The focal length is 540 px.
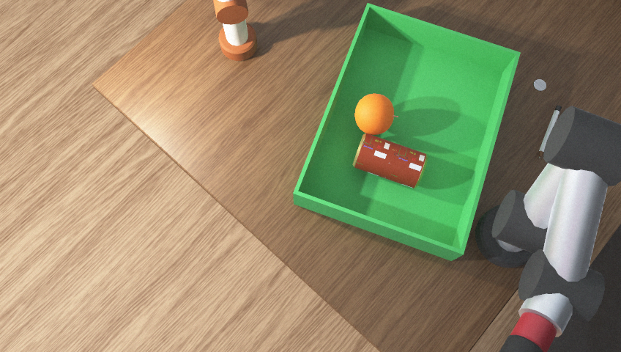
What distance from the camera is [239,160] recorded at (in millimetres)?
1010

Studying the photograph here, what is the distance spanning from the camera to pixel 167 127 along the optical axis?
102.8cm

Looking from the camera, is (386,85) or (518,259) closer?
(518,259)

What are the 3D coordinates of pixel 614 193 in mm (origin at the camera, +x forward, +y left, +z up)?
(1809, -1019, -60)

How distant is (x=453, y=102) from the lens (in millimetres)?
1049

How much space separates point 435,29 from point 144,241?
116.0 cm

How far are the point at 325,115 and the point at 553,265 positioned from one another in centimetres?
44.0

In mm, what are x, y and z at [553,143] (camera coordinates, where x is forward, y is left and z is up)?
(759, -342, 46)

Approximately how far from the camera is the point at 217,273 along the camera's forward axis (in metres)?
1.712

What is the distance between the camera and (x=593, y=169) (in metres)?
0.726

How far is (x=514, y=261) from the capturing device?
3.044 ft

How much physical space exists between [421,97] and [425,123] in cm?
5.6

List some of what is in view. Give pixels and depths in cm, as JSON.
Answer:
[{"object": "pencil", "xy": [549, 127], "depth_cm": 103.0}, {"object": "can", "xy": [390, 160], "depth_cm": 94.4}]

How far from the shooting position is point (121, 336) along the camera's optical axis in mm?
1652

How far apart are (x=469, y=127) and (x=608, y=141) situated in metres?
0.340

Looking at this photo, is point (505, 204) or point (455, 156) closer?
point (505, 204)

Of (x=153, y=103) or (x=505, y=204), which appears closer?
(x=505, y=204)

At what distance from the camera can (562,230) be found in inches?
30.37
